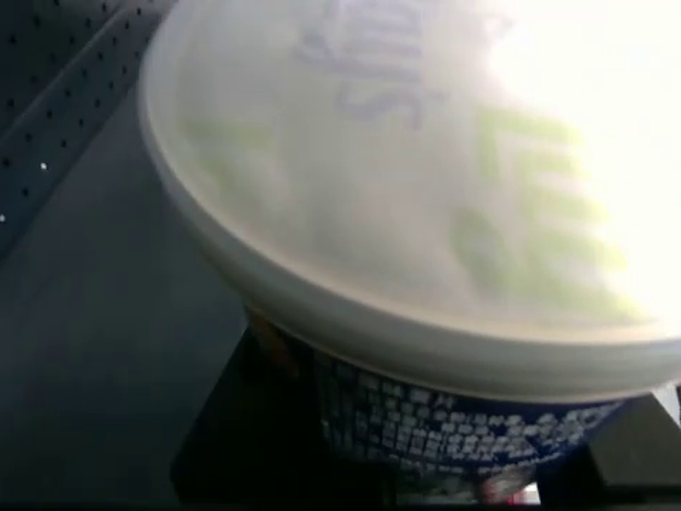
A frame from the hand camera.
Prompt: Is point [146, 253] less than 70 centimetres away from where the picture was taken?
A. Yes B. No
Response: A.

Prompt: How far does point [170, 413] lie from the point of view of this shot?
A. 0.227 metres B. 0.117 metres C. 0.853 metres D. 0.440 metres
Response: A.

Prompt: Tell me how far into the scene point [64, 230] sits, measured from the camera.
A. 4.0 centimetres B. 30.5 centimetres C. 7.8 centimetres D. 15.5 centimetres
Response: B.

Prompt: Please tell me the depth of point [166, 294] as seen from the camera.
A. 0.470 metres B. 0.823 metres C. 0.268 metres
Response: C.

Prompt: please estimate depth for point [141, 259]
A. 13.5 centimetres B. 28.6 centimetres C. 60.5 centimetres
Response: B.

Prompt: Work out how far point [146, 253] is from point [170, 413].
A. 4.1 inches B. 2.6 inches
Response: A.

